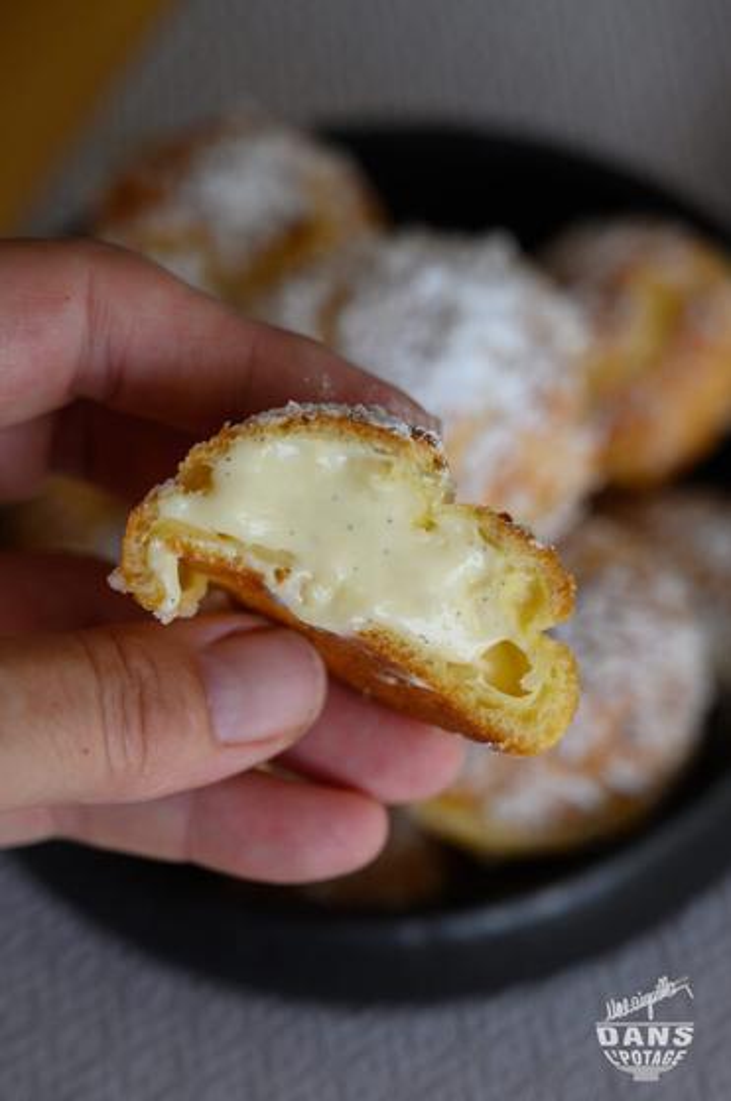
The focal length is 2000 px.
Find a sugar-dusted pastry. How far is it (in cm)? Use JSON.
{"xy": [365, 566], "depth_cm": 23.4}
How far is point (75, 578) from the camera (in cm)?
29.8
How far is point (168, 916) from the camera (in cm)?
30.4
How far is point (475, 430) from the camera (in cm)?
33.3
